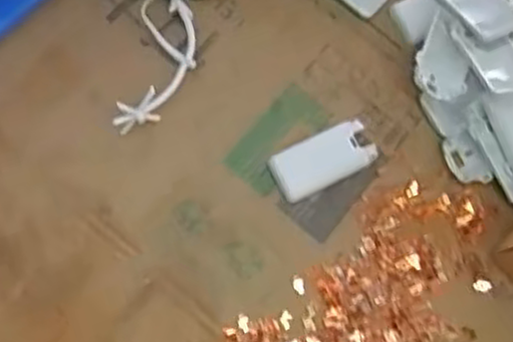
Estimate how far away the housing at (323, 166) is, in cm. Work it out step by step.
Endpoints: (278, 190), (373, 143)
Actual size ≈ 9.4 cm
Apparent size = √((373 − 278)² + (190 − 143)²) = 106 px
Focal length ≈ 750 px
Depth = focal length × actual size ÷ apparent size = 750 × 9.4 ÷ 106 = 66.5 cm
